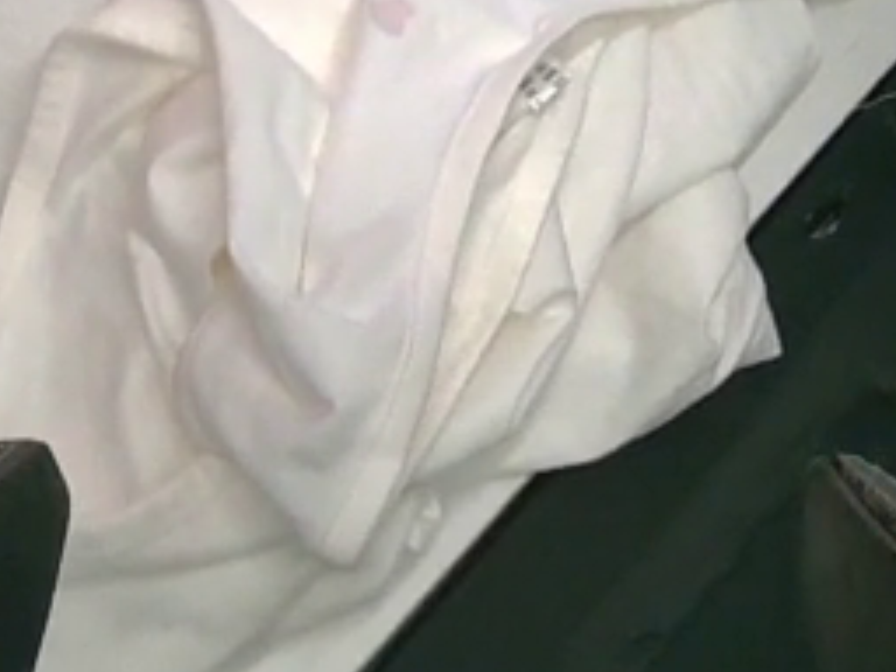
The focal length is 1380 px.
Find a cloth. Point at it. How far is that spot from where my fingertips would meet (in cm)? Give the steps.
Where the fingertips would meet: at (426, 486), depth ≈ 14.9 cm
Cloth: at (376, 225), depth ≈ 32.6 cm
Ahead = object depth − fingertip depth = 32.6 − 14.9 = 17.7 cm
Right of the fingertips ≈ -1.8 cm
Down from the fingertips ≈ -4.1 cm
Straight-line distance = √(ahead² + right² + down²) = √(17.7² + (-1.8)² + (-4.1)²) = 18.3 cm
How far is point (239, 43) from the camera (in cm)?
33.8
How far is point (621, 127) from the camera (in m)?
0.407
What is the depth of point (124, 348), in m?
0.361
